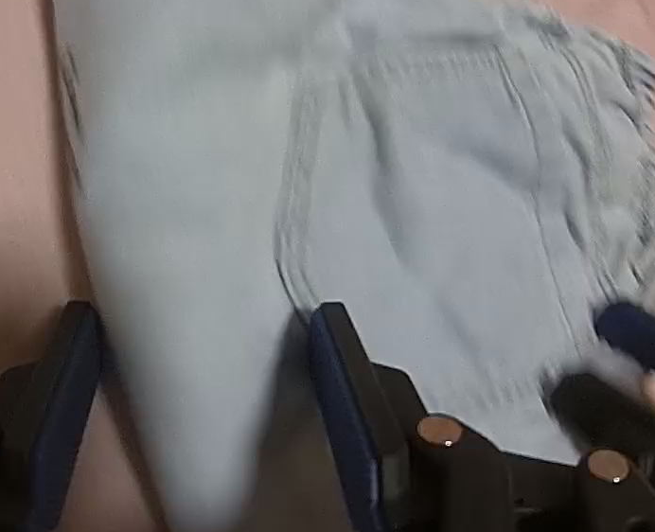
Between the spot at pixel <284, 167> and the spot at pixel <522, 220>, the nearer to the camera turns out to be the spot at pixel <284, 167>.
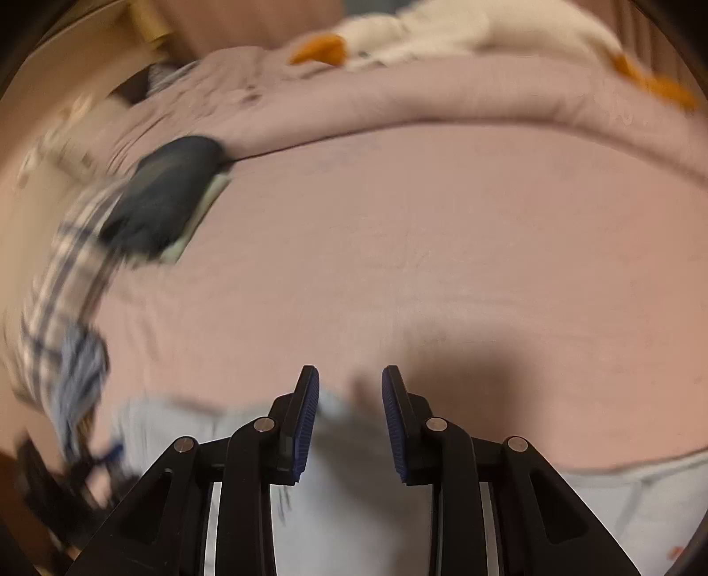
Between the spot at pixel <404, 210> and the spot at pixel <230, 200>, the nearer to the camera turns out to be the spot at pixel <404, 210>.
